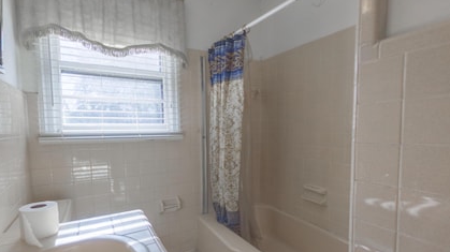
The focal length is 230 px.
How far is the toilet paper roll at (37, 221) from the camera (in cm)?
82.9
